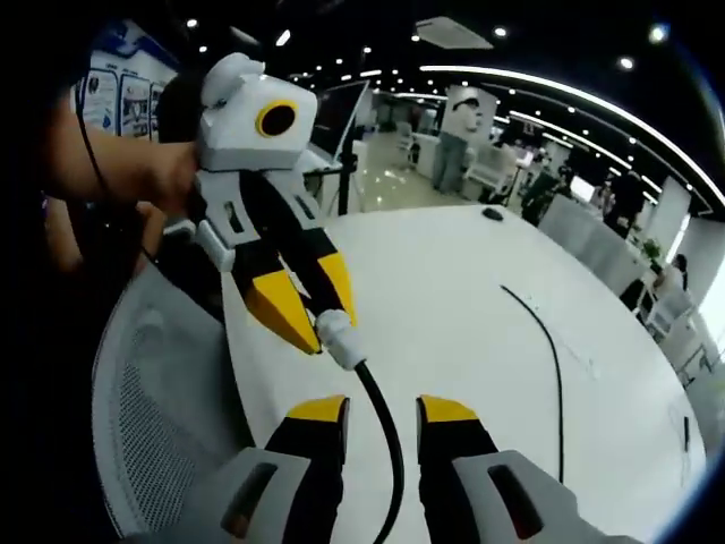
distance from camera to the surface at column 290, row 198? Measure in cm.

13.6 cm

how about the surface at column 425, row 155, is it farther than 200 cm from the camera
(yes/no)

Yes

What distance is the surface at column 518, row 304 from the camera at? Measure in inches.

18.5 in

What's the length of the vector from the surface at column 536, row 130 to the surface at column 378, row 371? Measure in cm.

367.7 cm

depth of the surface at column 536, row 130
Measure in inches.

87.4 in

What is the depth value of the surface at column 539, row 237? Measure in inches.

32.9 in

